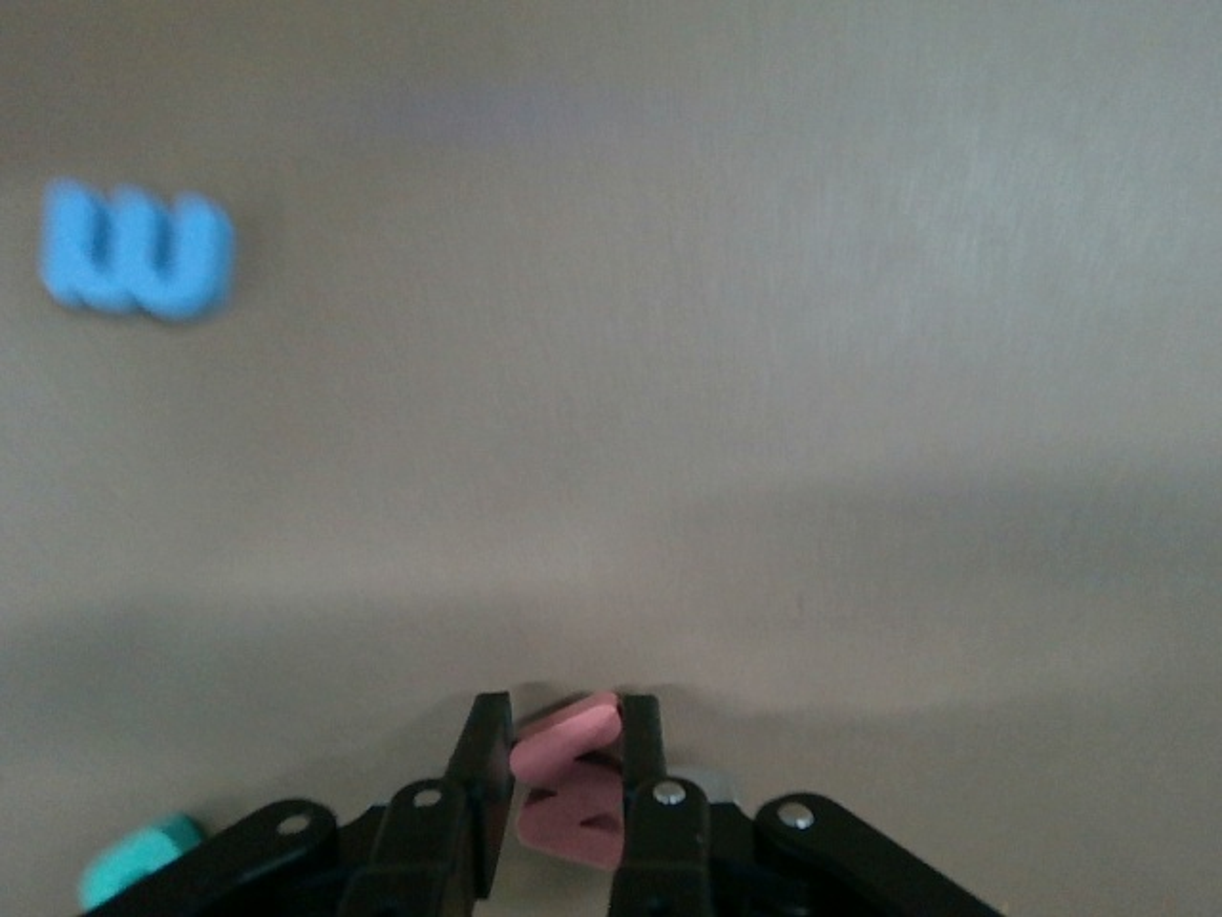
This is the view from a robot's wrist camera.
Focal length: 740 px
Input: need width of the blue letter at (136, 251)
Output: 26 mm
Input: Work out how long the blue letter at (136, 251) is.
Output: 40 mm
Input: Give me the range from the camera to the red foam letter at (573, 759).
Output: 154 mm
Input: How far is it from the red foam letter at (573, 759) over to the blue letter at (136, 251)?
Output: 144 mm
